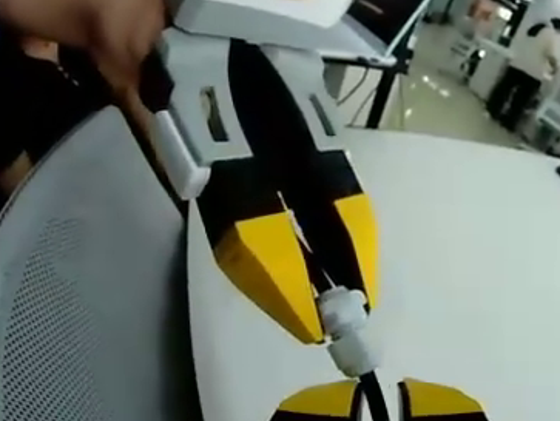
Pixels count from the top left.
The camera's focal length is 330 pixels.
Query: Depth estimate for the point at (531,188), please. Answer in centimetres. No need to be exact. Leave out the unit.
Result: 57
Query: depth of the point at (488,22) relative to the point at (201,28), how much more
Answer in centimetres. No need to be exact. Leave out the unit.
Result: 372
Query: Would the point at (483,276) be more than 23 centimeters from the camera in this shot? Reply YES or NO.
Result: YES.
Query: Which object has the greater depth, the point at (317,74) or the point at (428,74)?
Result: point at (428,74)
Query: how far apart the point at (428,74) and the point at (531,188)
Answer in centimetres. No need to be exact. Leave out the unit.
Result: 369
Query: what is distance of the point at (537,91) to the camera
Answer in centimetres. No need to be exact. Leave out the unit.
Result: 240
